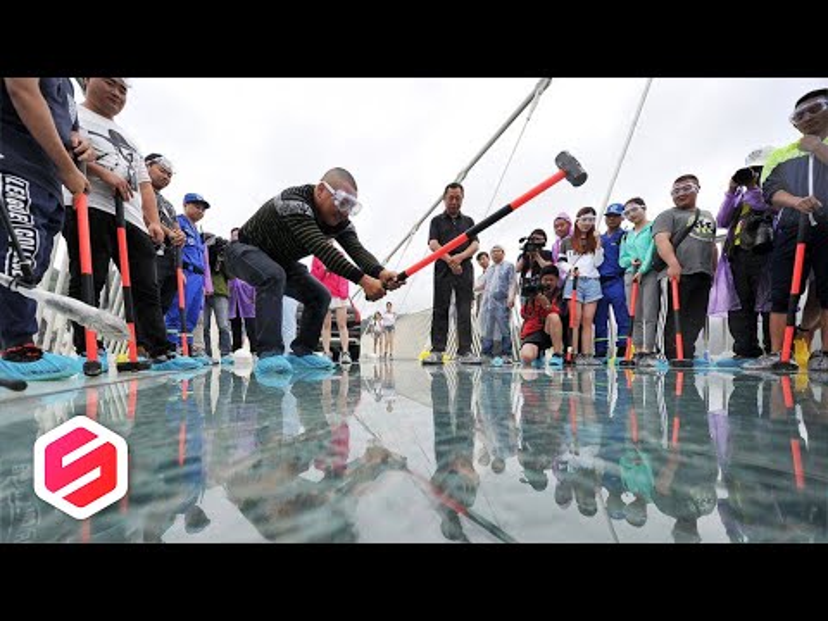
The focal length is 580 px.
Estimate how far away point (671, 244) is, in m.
4.24
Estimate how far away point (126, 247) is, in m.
3.17
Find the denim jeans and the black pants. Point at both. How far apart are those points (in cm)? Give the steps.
Denim jeans: at (275, 294), depth ≈ 326.5 cm
Black pants: at (100, 271), depth ≈ 317.4 cm
Offset in the image plane ≈ 94.0 cm
Depth offset = 326.5 - 317.4 = 9.1 cm
Distance = √(offset in the image plane² + depth offset²) = √(94.0² + 9.1²) = 94.4 cm
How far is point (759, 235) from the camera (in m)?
3.78
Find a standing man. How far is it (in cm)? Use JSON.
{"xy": [102, 219], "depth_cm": 310.3}
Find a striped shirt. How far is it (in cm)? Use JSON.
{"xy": [306, 235], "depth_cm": 315.4}
